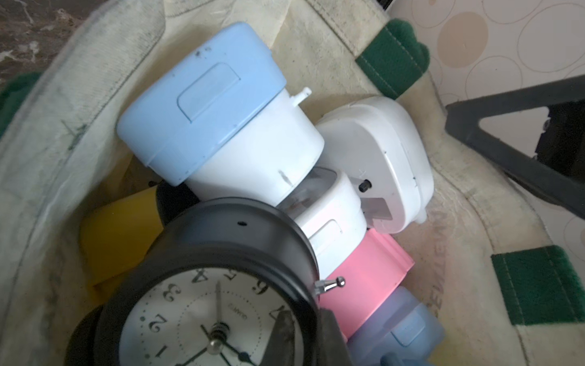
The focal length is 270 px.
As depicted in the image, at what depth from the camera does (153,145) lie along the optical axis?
0.12 metres

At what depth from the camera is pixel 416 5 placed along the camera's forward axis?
61.9cm

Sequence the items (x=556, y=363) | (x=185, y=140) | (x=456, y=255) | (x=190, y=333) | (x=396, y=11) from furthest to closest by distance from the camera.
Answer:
(x=396, y=11) → (x=456, y=255) → (x=556, y=363) → (x=185, y=140) → (x=190, y=333)

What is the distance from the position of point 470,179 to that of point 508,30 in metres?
0.52

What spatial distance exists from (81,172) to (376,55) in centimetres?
17.1

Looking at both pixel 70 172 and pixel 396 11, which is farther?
pixel 396 11

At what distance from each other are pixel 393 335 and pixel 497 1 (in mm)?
632

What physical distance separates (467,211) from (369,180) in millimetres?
70

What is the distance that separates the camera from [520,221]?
0.16 meters

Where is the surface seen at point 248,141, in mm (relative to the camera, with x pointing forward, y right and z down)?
(130, -21, -19)

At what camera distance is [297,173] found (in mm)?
143

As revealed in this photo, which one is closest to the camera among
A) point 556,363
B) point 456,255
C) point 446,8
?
point 556,363

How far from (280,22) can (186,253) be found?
0.17m

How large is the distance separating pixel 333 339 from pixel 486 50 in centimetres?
66.9

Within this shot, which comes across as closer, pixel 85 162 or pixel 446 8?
pixel 85 162

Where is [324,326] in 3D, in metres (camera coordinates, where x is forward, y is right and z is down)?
(0.084, 0.010, 0.041)

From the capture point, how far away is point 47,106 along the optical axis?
90 millimetres

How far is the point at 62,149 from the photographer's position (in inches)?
3.94

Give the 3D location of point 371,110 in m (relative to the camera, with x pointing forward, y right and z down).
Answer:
(0.171, 0.051, -0.044)

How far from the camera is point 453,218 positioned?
0.19 m

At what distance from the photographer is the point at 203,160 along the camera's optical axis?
12.2cm

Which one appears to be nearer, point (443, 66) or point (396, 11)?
point (443, 66)

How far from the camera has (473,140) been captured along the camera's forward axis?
13.6 cm
